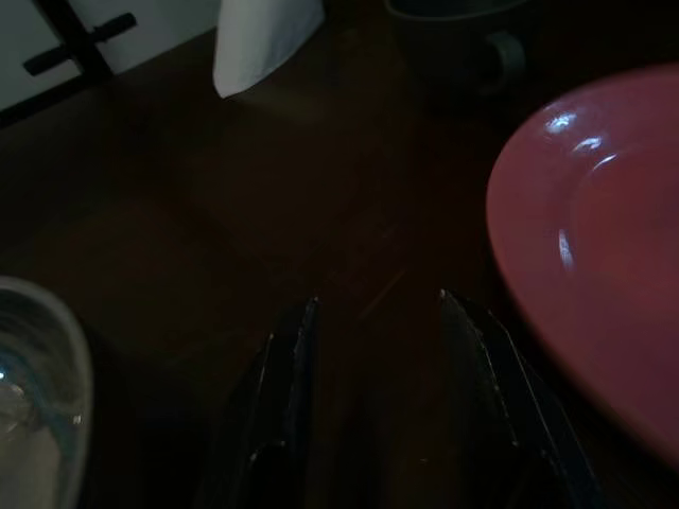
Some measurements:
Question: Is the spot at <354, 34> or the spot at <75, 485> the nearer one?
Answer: the spot at <75, 485>

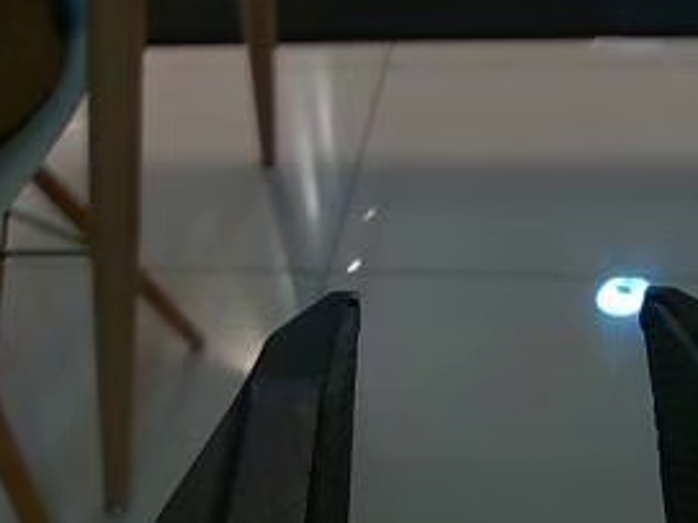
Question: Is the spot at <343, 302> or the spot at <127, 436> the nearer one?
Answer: the spot at <343, 302>

